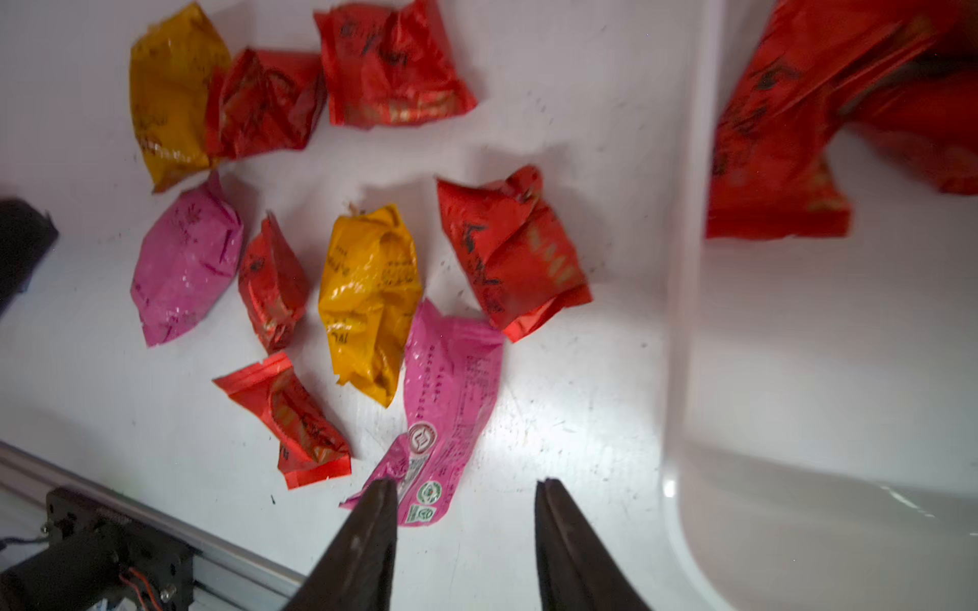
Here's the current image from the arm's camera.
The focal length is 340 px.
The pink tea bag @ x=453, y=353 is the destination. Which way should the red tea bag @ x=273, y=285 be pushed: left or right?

Right

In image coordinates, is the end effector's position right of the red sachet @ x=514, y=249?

Nope

